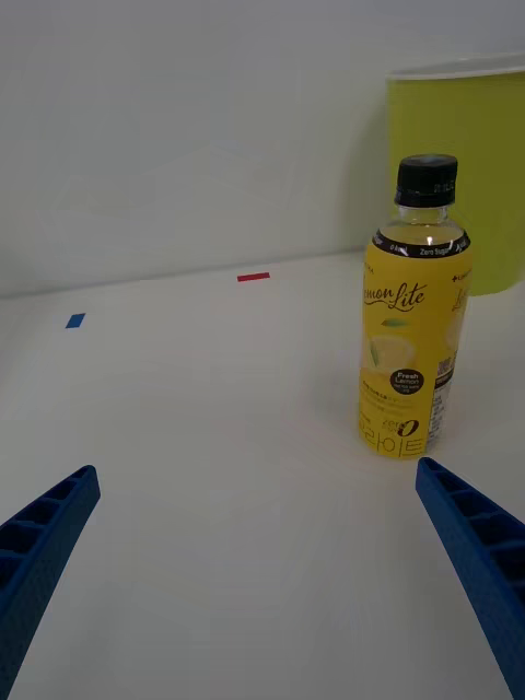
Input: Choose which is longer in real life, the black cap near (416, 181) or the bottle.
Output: bottle
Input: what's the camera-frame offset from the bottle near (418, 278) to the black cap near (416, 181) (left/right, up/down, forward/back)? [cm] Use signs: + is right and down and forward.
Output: -0.6, -4.9, -1.3
